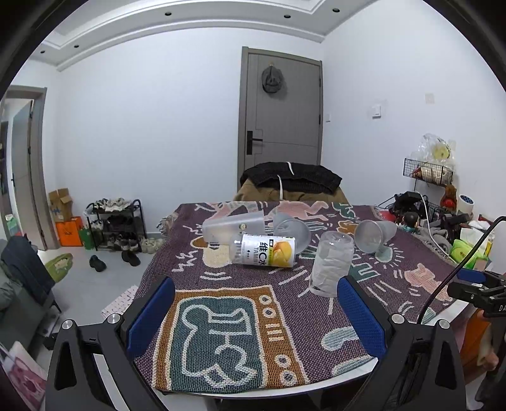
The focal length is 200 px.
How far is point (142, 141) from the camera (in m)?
1.581
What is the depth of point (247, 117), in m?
1.690
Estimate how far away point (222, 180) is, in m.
1.891
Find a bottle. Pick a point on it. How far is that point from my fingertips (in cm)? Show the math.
Where the fingertips would meet: pixel (254, 270), depth ≈ 13.1 cm
Bottle: pixel (246, 248), depth ≈ 37.0 cm
Ahead = object depth - fingertip depth = 37.0 - 13.1 = 23.9 cm
Right of the fingertips ≈ -1.5 cm
Down from the fingertips ≈ 2.1 cm
Distance = √(ahead² + right² + down²) = √(23.9² + (-1.5)² + 2.1²) = 24.0 cm
